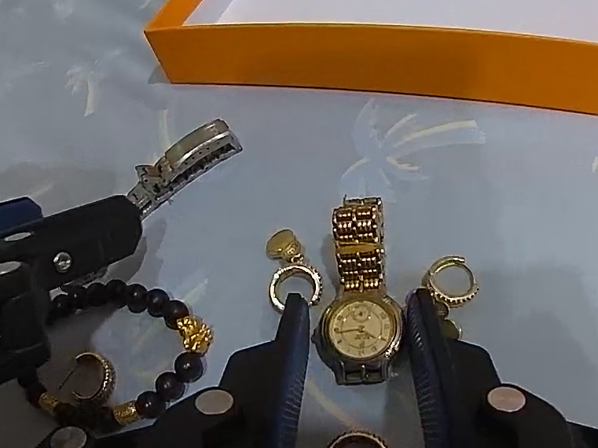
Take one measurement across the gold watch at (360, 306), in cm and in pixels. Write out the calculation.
Actual size ≈ 5.1 cm
Edges: (356, 384), (367, 198)
Apparent size = √((367 - 356)² + (384 - 198)²) = 186 px
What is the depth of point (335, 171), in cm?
16.2
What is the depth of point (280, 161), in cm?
16.9
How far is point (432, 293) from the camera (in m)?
0.13
